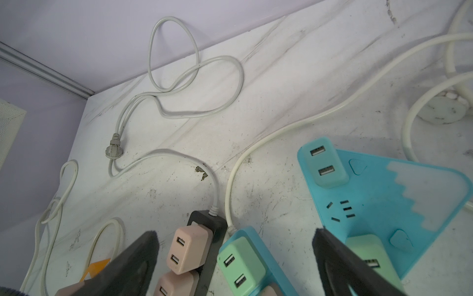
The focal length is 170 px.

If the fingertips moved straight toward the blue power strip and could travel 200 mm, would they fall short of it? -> no
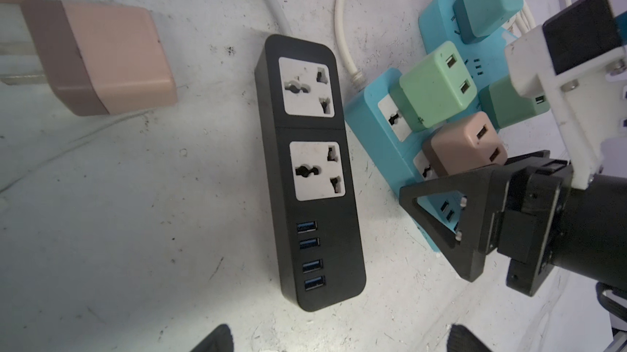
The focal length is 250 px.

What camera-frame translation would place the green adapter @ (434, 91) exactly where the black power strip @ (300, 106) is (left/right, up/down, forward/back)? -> 86 mm left, 12 mm down, 7 mm back
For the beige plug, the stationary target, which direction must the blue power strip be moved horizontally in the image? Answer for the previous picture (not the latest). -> left
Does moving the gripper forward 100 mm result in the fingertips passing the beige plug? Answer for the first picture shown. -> yes
